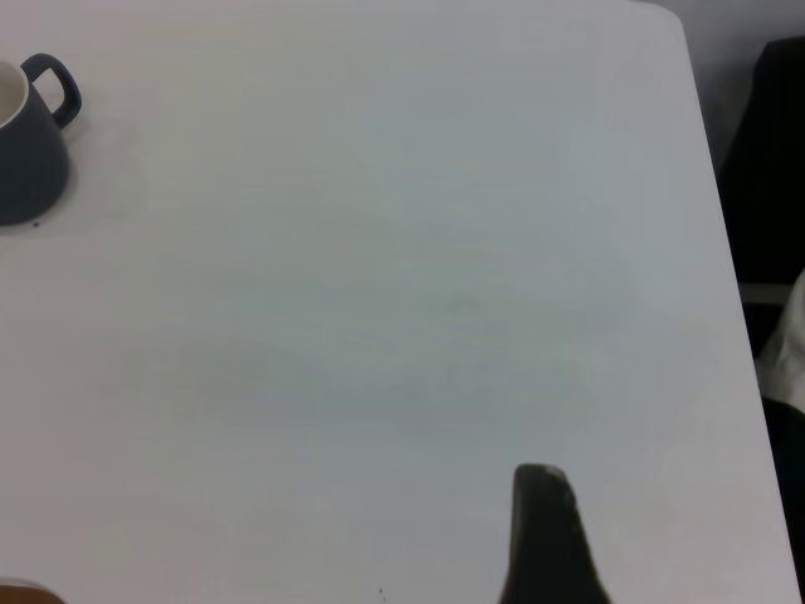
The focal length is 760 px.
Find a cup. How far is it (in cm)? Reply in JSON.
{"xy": [34, 162], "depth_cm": 51.3}
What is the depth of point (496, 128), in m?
0.625
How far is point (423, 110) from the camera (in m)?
0.630
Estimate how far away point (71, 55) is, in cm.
63.2
